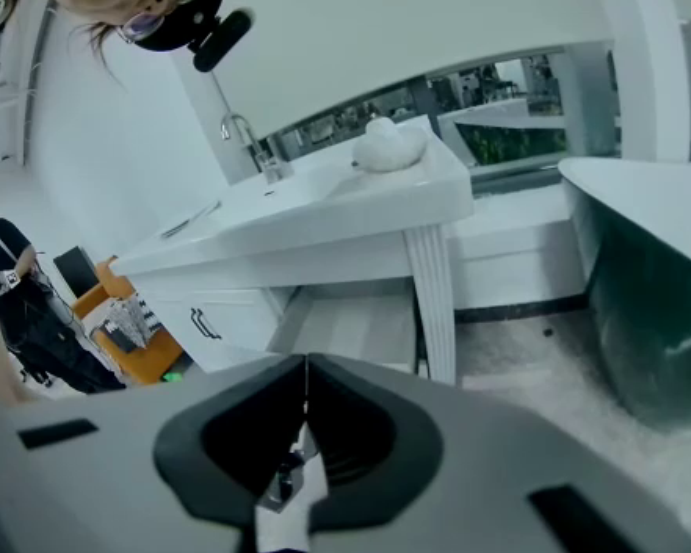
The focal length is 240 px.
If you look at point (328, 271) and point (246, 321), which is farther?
point (246, 321)

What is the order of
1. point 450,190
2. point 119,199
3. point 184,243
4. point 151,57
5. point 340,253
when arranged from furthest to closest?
point 119,199
point 151,57
point 184,243
point 340,253
point 450,190

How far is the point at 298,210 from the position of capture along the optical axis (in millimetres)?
278

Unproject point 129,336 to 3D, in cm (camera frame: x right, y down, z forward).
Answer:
(-97.7, 32.4, 83.4)

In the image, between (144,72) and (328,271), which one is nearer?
(328,271)

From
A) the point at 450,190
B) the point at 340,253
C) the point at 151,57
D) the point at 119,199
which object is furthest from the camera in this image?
the point at 119,199

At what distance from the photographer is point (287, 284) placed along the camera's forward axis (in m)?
0.413

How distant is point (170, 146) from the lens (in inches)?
30.67

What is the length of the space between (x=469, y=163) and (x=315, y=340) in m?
1.621

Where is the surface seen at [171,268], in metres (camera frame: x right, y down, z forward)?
(-0.437, -0.006, 0.504)

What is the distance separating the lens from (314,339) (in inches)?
19.68

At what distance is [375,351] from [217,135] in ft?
3.243

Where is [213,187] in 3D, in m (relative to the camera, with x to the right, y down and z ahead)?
(-0.572, -0.380, 0.877)

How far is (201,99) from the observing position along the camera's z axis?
2.238 feet

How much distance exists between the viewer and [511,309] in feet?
3.134

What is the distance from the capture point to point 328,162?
0.668m

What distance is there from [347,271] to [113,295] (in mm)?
2402

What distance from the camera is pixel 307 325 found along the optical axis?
52.3cm

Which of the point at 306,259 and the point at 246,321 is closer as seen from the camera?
the point at 306,259

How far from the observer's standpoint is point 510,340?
94.9 cm

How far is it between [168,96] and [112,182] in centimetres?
92.2

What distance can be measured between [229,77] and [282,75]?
0.263 metres

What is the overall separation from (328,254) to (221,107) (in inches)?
38.42
